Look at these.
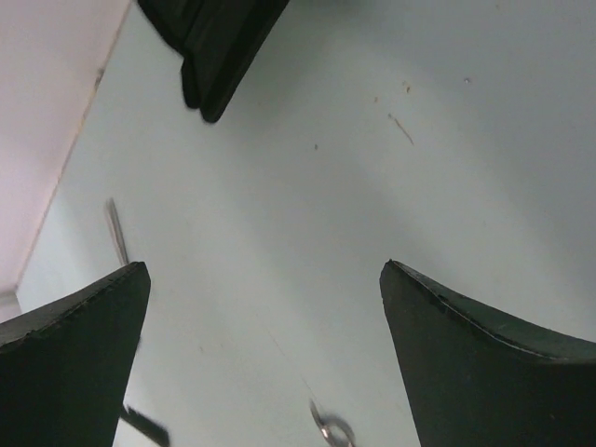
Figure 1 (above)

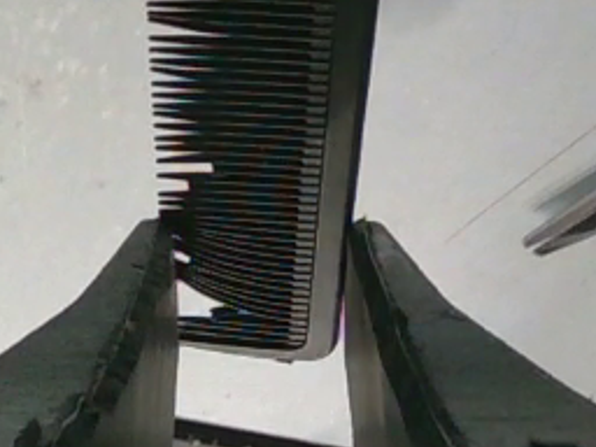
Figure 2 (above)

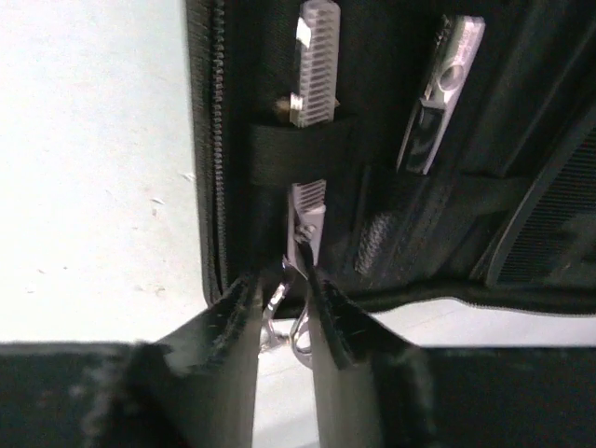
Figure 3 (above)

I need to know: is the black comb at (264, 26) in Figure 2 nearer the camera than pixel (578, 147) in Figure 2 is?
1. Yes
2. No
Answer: 1.
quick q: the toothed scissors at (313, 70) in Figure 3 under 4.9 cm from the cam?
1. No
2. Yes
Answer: 1.
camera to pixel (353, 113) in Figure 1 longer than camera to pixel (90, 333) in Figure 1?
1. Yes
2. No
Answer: 1.
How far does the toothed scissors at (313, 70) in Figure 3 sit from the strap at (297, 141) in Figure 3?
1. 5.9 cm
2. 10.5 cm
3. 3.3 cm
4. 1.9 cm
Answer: 4.
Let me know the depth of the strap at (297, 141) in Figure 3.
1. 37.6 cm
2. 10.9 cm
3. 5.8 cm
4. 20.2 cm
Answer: 2.
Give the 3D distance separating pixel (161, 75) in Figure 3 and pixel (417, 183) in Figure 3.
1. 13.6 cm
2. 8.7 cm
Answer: 2.
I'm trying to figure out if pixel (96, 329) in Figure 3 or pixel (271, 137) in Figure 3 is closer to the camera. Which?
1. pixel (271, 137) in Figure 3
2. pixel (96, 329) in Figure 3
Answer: 1.
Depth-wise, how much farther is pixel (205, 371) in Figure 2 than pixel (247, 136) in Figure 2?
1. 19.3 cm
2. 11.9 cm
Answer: 2.
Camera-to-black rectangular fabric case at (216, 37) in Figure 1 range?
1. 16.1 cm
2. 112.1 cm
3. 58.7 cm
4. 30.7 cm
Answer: 4.
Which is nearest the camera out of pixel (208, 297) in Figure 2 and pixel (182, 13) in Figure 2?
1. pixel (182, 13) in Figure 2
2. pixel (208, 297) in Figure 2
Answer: 1.
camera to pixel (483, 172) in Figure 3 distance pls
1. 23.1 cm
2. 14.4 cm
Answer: 2.
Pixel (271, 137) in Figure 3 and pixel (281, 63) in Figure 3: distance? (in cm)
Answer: 1.9 cm
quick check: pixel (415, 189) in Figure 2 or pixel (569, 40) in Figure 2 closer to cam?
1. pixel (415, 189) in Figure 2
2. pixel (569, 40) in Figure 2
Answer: 2.
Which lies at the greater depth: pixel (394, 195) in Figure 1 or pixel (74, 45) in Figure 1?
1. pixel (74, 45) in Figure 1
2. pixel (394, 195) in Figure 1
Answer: 1.
